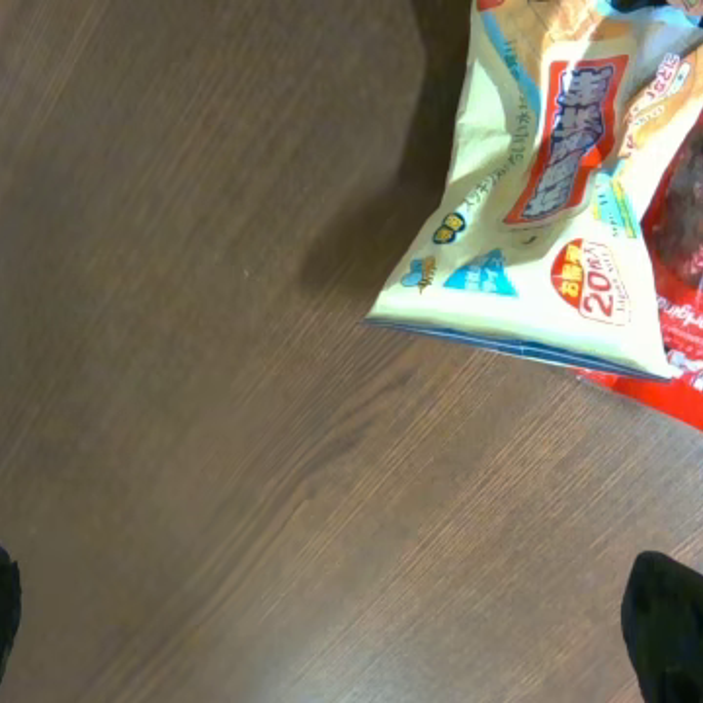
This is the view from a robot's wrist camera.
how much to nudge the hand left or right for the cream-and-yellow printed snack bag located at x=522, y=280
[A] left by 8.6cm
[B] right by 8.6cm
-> B
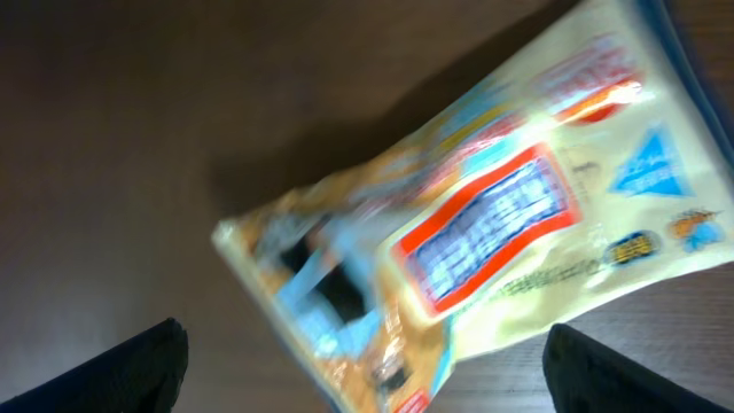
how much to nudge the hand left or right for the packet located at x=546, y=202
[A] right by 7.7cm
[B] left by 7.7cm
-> A
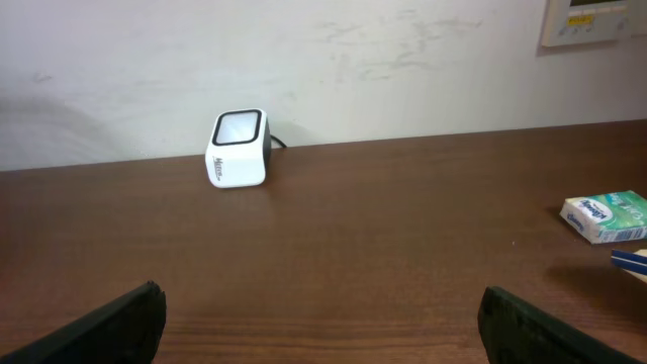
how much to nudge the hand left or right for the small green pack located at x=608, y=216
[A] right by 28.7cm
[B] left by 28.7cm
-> A
